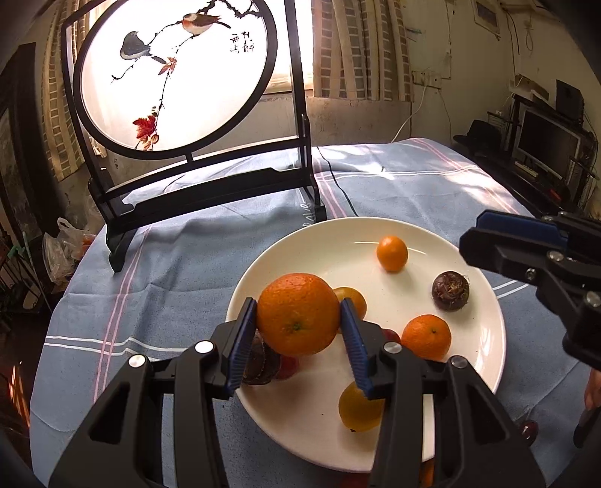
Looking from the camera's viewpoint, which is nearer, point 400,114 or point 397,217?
point 397,217

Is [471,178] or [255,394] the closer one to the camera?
[255,394]

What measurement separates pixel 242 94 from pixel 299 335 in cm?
30.4

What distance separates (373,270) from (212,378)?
8.36 inches

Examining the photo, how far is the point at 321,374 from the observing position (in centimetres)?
16.7

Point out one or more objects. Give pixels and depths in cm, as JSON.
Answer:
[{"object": "bird screen", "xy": [176, 75], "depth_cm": 21.1}, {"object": "white plate", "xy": [375, 232], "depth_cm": 26.1}]

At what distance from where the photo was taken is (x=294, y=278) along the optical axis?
0.383 feet

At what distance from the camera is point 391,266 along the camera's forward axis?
0.23 m

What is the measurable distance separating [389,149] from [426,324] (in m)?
0.50

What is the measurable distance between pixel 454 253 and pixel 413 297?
7.2 centimetres

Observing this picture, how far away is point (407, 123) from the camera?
0.91 m

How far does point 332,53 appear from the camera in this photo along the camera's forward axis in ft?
2.06

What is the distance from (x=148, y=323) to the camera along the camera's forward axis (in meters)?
0.21

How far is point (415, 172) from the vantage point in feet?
1.40

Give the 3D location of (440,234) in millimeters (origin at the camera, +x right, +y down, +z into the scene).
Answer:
(205, -18, 286)

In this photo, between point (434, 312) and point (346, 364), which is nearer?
point (346, 364)

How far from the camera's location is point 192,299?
24.2cm

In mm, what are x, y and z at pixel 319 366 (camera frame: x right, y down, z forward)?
(19, 99, 172)
